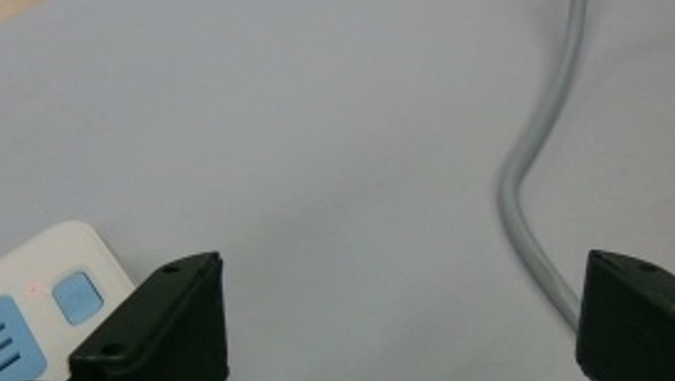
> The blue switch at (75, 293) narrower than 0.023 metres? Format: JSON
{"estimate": true}
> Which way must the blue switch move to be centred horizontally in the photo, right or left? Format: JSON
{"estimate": "right"}
